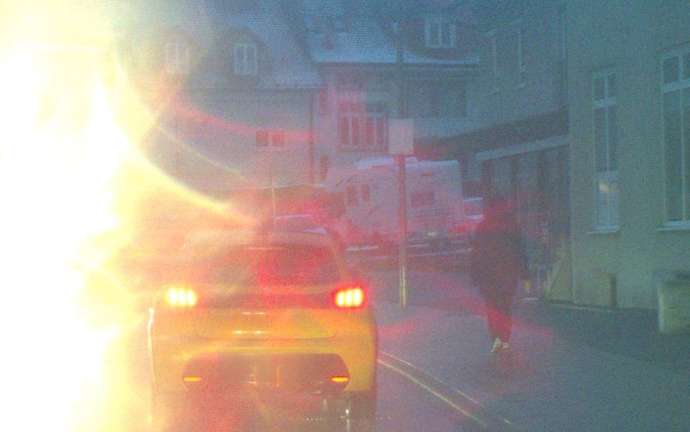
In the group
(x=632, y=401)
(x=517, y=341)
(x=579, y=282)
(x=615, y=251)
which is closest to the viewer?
(x=632, y=401)

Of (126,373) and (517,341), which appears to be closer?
(126,373)

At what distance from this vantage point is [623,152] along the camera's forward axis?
3405 centimetres

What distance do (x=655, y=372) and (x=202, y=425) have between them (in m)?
5.84

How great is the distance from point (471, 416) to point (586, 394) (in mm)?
2339

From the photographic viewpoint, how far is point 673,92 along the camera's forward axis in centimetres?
3120

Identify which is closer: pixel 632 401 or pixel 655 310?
pixel 632 401

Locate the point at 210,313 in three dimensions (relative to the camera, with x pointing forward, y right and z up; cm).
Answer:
(1594, -95, -69)

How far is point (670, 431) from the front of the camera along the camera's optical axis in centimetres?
1495

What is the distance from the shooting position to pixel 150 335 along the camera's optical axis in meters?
16.0

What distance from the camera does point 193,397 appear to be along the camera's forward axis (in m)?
15.8

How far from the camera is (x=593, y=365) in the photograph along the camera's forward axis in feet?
71.3

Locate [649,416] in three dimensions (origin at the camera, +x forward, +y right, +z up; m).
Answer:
(16.17, 2.22, -1.45)

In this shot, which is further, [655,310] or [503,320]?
[655,310]

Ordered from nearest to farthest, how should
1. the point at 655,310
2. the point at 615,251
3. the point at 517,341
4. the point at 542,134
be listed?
the point at 517,341
the point at 655,310
the point at 615,251
the point at 542,134

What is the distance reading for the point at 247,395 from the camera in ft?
51.9

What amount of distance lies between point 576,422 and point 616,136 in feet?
61.7

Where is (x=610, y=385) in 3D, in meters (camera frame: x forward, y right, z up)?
(18.97, 2.27, -1.43)

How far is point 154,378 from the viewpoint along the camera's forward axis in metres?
15.7

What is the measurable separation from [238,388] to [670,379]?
5064 mm

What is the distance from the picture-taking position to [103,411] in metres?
15.7

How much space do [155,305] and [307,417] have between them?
1327 mm

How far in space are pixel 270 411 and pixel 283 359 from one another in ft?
1.25
